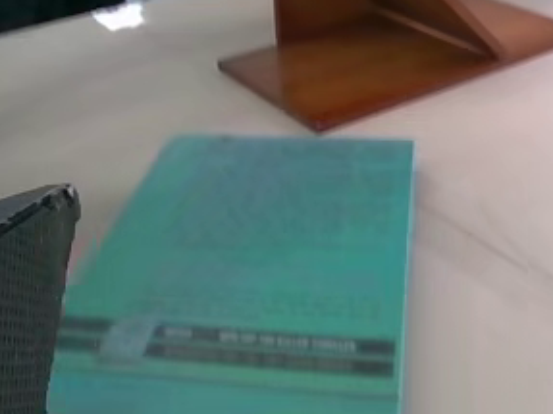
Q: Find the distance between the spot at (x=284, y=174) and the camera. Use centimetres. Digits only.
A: 43.0
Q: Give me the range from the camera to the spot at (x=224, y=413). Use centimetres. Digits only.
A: 29.5
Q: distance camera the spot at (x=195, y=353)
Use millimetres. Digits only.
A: 321
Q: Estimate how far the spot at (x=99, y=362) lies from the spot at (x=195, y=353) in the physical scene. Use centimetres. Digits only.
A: 4.0
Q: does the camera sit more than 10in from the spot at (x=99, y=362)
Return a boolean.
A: True
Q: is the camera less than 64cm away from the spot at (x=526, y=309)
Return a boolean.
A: True
